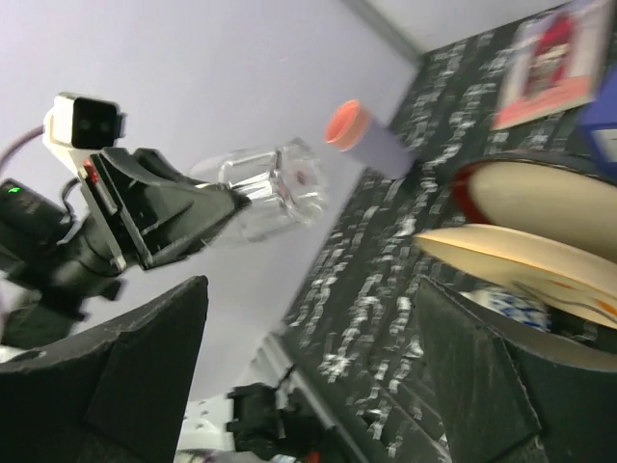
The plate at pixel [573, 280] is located 165 mm from the end effector's fingertips.
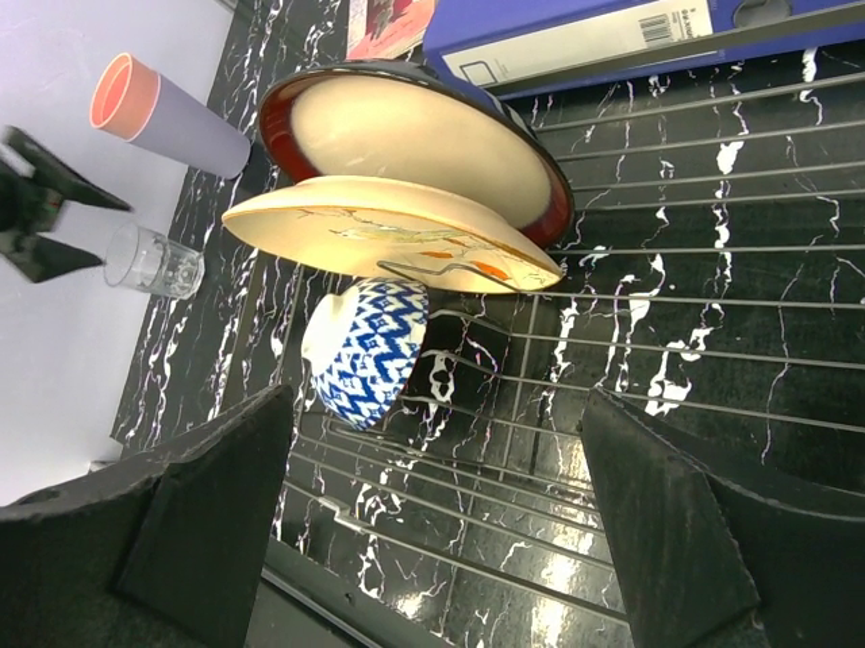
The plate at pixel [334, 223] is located 195 mm from the end effector's fingertips.
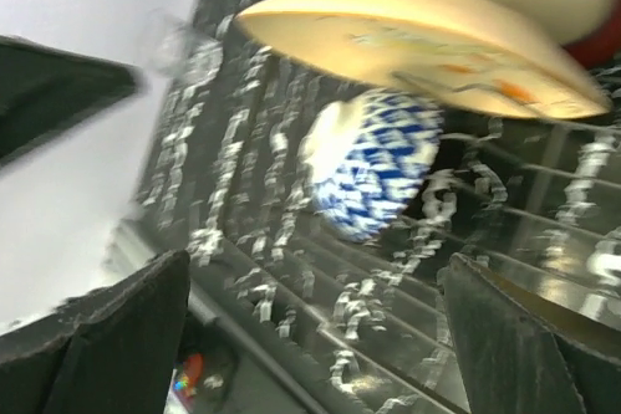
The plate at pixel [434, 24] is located 100 mm from the end effector's fingertips.
